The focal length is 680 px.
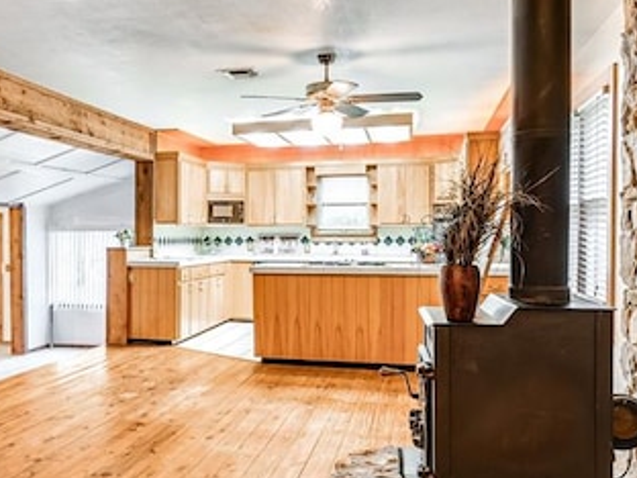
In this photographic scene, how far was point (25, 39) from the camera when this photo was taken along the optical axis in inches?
159

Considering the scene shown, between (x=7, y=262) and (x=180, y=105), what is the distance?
15.3 feet

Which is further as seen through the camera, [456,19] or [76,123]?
[76,123]

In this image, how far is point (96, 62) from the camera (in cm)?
468

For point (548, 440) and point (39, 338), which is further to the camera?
point (39, 338)

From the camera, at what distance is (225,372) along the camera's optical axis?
582 cm

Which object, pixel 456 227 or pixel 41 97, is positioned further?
pixel 41 97

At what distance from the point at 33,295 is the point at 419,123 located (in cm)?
581

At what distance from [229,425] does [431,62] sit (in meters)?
2.94

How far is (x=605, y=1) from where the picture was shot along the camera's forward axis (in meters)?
3.91

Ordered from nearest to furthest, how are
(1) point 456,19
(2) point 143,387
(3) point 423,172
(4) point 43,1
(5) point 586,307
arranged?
(5) point 586,307 → (4) point 43,1 → (1) point 456,19 → (2) point 143,387 → (3) point 423,172

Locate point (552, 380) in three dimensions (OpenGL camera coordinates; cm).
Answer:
(79, -49, -255)

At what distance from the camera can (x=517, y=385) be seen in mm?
2560

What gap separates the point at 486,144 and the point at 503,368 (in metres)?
5.77

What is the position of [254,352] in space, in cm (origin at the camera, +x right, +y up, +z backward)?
(-63, -108, -650)

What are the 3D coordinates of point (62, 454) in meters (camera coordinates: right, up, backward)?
(-1.40, -1.18, -3.55)

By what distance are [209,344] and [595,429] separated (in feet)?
16.9

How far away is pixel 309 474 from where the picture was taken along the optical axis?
345 cm

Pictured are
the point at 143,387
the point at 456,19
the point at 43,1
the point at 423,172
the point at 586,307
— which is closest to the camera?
the point at 586,307

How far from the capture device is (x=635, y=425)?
264 centimetres

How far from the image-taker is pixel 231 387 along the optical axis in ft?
17.4

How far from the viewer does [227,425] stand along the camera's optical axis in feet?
13.9

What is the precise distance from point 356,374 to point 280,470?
2428 millimetres
